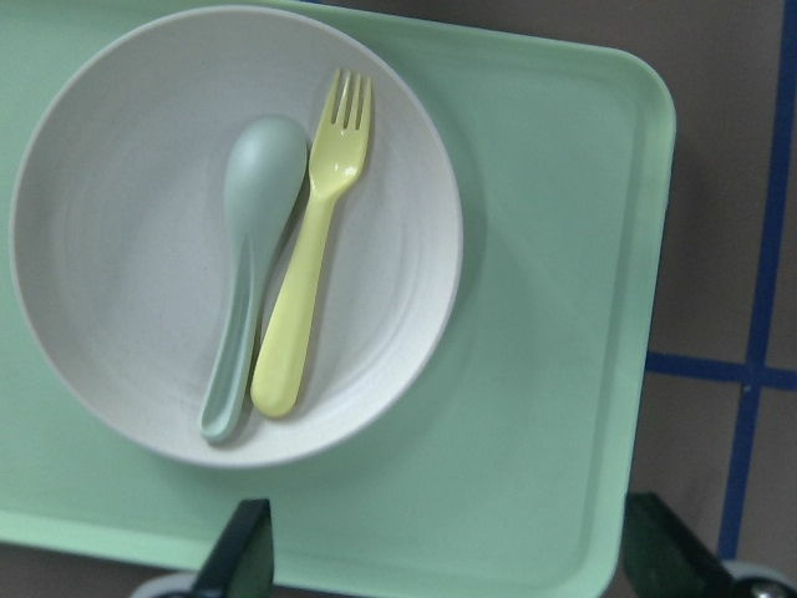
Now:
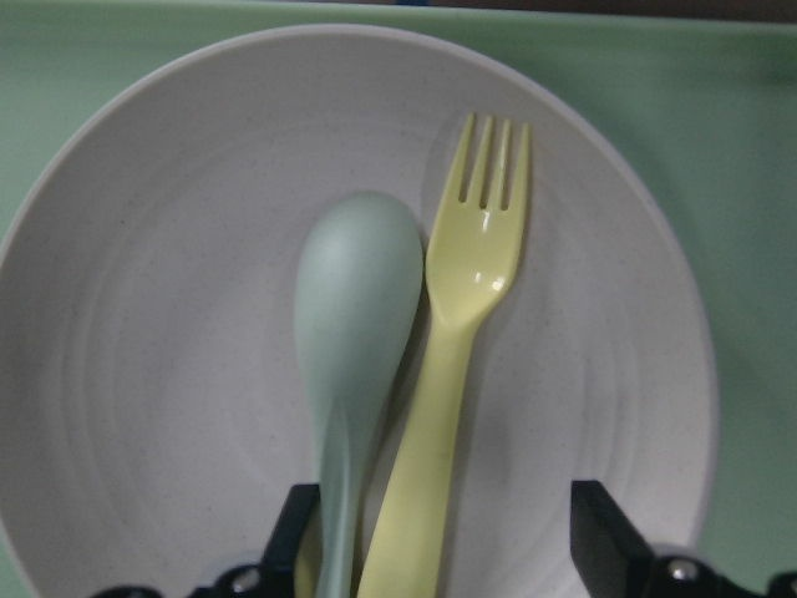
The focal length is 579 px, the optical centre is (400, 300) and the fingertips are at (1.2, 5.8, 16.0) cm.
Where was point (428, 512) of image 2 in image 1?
[302, 313]
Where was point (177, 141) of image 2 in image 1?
[155, 72]
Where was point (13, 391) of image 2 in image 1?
[34, 227]
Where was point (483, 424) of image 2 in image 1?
[340, 263]
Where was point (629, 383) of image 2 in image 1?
[425, 238]
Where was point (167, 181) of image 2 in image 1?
[146, 98]
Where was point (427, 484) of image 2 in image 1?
[302, 294]
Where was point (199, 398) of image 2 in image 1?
[158, 240]
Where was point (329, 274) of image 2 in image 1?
[246, 158]
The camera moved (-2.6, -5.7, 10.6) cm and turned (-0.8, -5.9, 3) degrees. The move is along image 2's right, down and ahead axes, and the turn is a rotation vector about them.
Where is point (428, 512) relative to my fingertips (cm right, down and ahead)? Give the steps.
In image 1: (302, 313)
Lens distortion: small
Without the rotation = (302, 313) rotated by (0.8, 5.9, -3) degrees = (363, 308)
Shift in y = 308 - 512 = -204 px
Pixels from centre = 308 - 300 = 8 px
Depth = (focal length × move down - pixels from centre × move ahead) / shift = (579 × (-5.7) - 8 × 10.6) / (-204) = (-3300.3 - 84.8) / (-204) = -3385.1 / (-204) = 16.6 cm
Right of the camera = (x - centre x) × depth / focal length = (428 - 400) × 16.6 / 579 = 0.8 cm
Down from the camera = (y - centre y) × depth / focal length = (512 - 300) × 16.6 / 579 = 6.1 cm
Offset = (right, down, depth) - fingertips = (0.8, 6.1, 16.6) - (1.2, 5.8, 16.0) = (-0.4, 0.3, 0.6) cm
Is that point where the fingertips would close? maybe
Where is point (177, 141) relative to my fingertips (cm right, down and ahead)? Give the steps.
In image 1: (155, 72)
Lens distortion: small
Without the rotation = (155, 72) rotated by (0.8, 5.9, -3) degrees = (210, 83)
Shift in y = 83 - 141 = -58 px
Pixels from centre = 83 - 300 = -217 px
Depth = (focal length × move down - pixels from centre × move ahead) / shift = (579 × (-5.7) - (-217) × 10.6) / (-58) = (-3300.3 - (-2300.2)) / (-58) = -1000.1 / (-58) = 17.2 cm
Right of the camera = (x - centre x) × depth / focal length = (177 - 400) × 17.2 / 579 = -6.6 cm
Down from the camera = (y - centre y) × depth / focal length = (141 - 300) × 17.2 / 579 = -4.7 cm
Offset = (right, down, depth) - fingertips = (-6.6, -4.7, 17.2) - (1.2, 5.8, 16.0) = (-7.8, -10.5, 1.2) cm
Is that point where the fingertips would close? no
